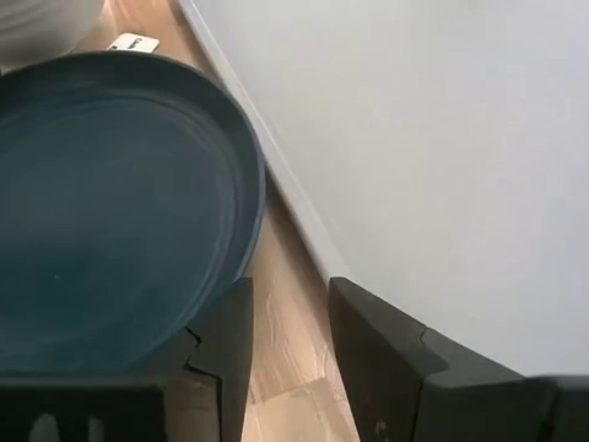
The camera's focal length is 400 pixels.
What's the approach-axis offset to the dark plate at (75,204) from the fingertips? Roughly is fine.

~3 inches.

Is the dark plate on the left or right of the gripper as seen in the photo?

Left.

